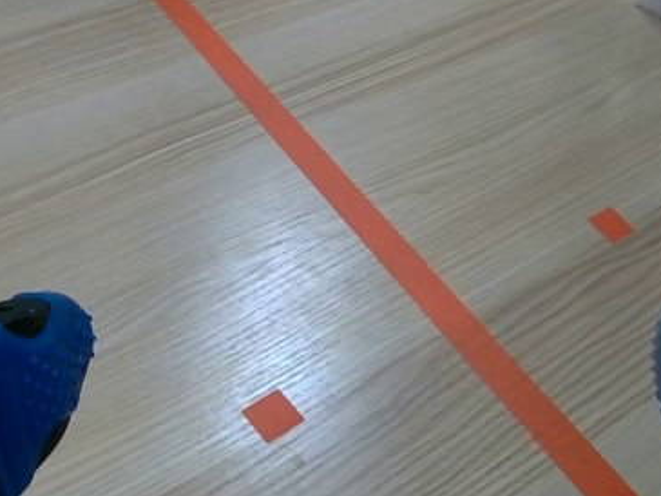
farther object (the surface at (x=96, y=176) | the surface at (x=408, y=381)) = the surface at (x=96, y=176)
the surface at (x=200, y=2) z-depth = 465 mm
camera-to-surface at (x=290, y=62) distance = 435 mm
est. distance the surface at (x=172, y=134) to the surface at (x=200, y=2) = 119 mm
real distance the surface at (x=96, y=176) to the surface at (x=133, y=281) = 72 mm
